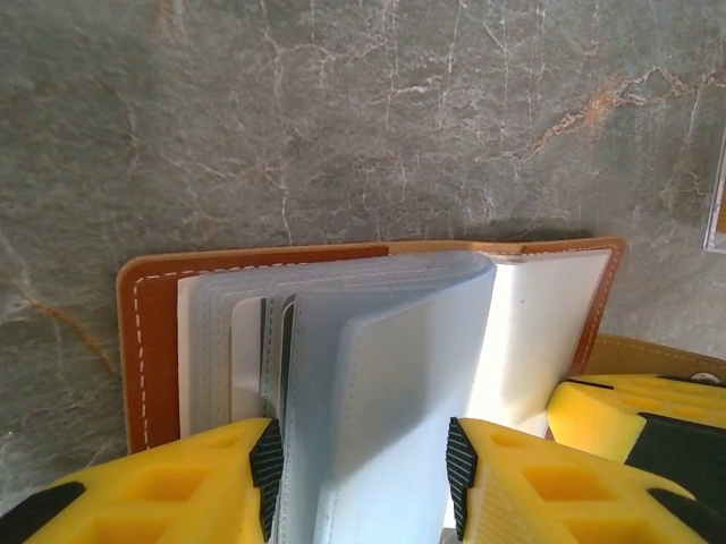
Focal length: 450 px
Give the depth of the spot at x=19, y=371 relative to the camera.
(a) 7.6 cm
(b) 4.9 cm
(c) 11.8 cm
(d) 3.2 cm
a
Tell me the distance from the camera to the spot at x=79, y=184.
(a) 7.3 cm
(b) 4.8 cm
a
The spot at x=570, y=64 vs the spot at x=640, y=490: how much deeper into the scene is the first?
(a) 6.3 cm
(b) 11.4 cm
a
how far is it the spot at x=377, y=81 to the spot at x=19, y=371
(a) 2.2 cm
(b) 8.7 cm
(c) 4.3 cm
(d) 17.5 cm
b
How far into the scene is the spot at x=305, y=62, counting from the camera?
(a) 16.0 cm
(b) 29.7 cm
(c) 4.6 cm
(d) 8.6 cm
d
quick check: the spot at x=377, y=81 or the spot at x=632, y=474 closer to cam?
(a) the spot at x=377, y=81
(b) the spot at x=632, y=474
b
